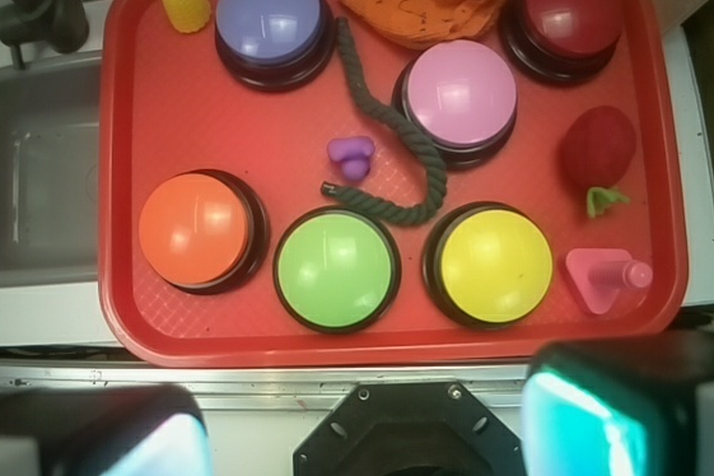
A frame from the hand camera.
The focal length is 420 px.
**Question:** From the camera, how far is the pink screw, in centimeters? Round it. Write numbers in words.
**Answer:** twenty-eight centimetres

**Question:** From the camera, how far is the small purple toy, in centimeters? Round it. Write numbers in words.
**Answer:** twenty-seven centimetres

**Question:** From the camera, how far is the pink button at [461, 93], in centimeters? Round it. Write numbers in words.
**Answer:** twenty-seven centimetres

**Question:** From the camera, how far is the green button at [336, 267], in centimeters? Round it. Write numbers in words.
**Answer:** twenty-six centimetres

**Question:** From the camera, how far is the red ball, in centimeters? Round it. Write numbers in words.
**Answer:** twenty-six centimetres

